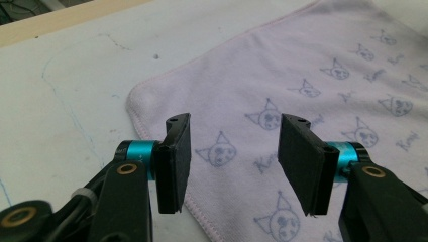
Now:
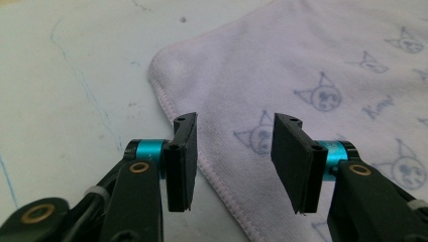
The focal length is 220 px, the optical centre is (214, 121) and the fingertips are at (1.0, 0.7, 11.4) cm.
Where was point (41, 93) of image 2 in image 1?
[35, 124]
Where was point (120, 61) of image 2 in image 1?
[102, 94]
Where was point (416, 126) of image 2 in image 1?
[340, 138]
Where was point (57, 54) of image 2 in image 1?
[48, 90]
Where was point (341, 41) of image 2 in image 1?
[286, 71]
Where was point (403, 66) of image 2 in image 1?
[332, 90]
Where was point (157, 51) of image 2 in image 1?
[134, 85]
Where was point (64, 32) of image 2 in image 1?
[54, 71]
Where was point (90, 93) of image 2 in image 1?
[77, 122]
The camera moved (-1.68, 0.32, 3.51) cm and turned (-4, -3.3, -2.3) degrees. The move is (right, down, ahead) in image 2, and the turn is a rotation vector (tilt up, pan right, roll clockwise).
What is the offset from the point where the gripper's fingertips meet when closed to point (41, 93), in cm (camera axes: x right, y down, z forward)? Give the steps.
Match in image 1: (35, 124)
Lens distortion: small
With the camera's turn undone = (35, 124) rotated by (4, 3.3, 2.3) degrees = (55, 102)
Parallax in x = 55 - 41 = 14 px
Pixels from centre = 55 - 214 = -159 px
Depth = (focal length · move right - pixels from centre · move ahead) / parallax = (220 · (-1.68) - (-159) · 3.51) / 14 = (-369.6 - (-558.09)) / 14 = 188.49 / 14 = 13.5 cm
Right of the camera = (x - centre x) · depth / focal length = (41 - 214) · 13.5 / 220 = -10.6 cm
Down from the camera = (y - centre y) · depth / focal length = (93 - 121) · 13.5 / 220 = -1.7 cm
Offset = (right, down, depth) - fingertips = (-10.6, -1.7, 13.5) - (1.0, 0.7, 11.4) = (-11.6, -2.4, 2.1) cm
Between the fingers? no
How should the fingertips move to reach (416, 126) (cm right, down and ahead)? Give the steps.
Match in image 1: (340, 138)
Lens distortion: small
With the camera's turn undone = (340, 138) rotated by (4, 3.3, 2.3) degrees = (356, 128)
Parallax in x = 356 - 416 = -60 px
Pixels from centre = 356 - 214 = 142 px
Depth = (focal length · move right - pixels from centre · move ahead) / parallax = (220 · (-1.68) - 142 · 3.51) / (-60) = (-369.6 - 498.42) / (-60) = -868.02 / (-60) = 14.5 cm
Right of the camera ≈ 13.5 cm
Down from the camera ≈ 0.4 cm
Offset = (right, down, depth) - fingertips = (13.5, 0.4, 14.5) - (1.0, 0.7, 11.4) = (12.5, -0.3, 3.1) cm
Between the fingers? no
